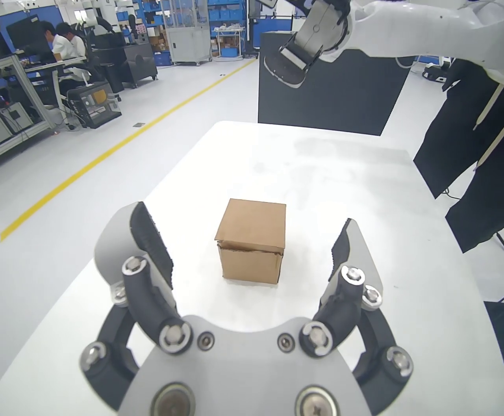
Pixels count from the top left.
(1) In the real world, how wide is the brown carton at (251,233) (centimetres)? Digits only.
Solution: 8.1
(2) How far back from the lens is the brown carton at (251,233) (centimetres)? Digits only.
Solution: 22.6
